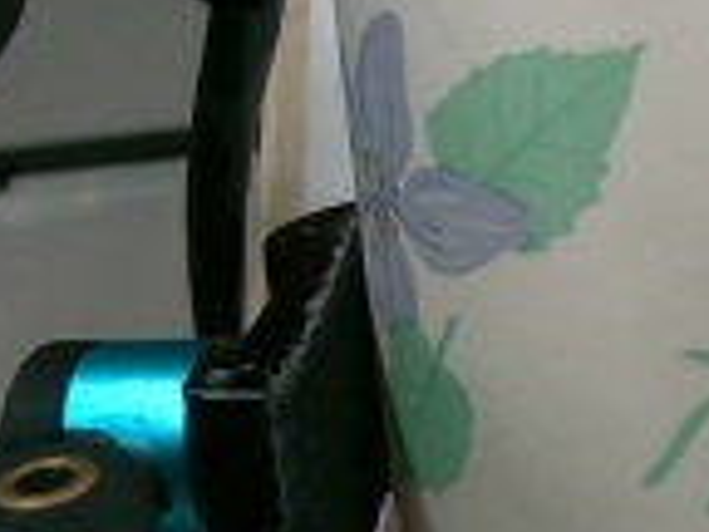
Q1. Now find how far the spot at pixel (253, 475) is from the spot at pixel (622, 174).
1. 3.6 centimeters
2. 6.9 centimeters
3. 13.2 centimeters
4. 1.9 centimeters
A1. 1

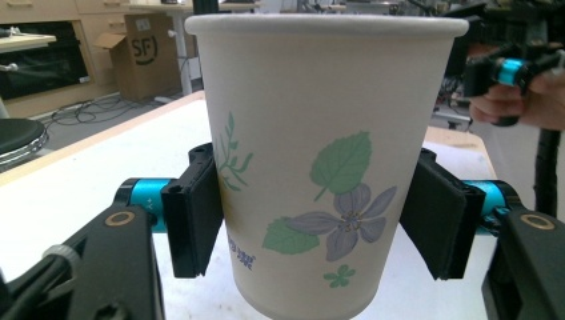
Q2. Now find how far the spot at pixel (227, 258) is from the spot at pixel (99, 64).
1. 407.4 centimeters
2. 267.3 centimeters
3. 620.9 centimeters
4. 946.2 centimeters
A2. 2

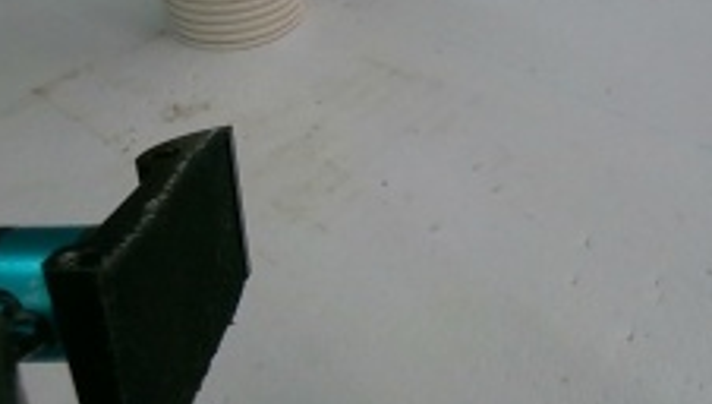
Q3. Now find how far the spot at pixel (395, 355) is from the spot at pixel (700, 14).
1. 111.7 centimeters
2. 69.5 centimeters
3. 43.3 centimeters
4. 26.9 centimeters
A3. 4

